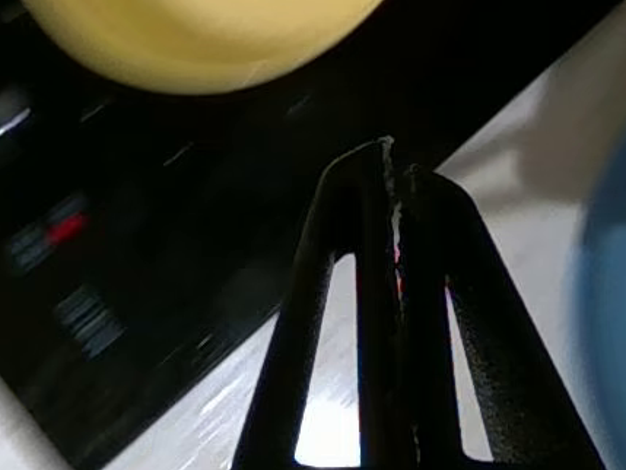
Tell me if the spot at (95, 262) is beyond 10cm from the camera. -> yes
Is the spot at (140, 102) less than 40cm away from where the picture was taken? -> yes
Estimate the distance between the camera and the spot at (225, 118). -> Estimated at 28.1cm.
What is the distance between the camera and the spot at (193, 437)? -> Close to 28.8cm.
